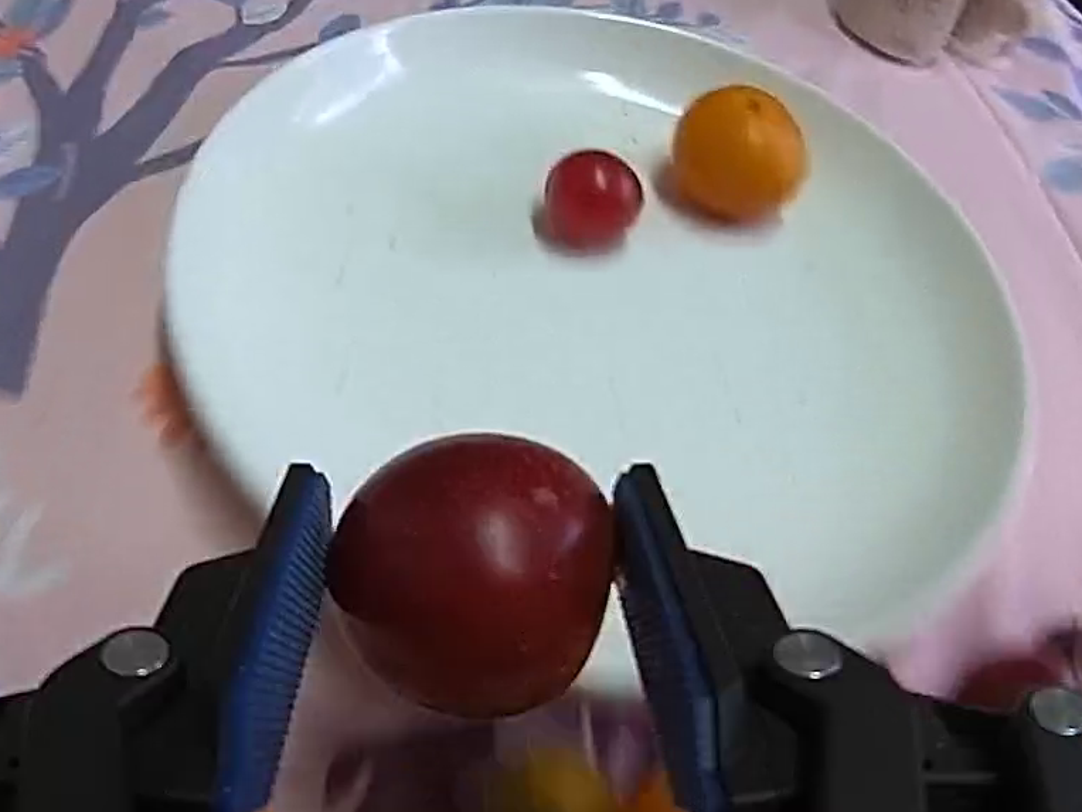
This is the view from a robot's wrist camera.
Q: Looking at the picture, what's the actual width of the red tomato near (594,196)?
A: 31mm
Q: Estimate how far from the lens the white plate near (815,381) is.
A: 250mm
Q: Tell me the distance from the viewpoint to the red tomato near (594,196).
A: 263mm
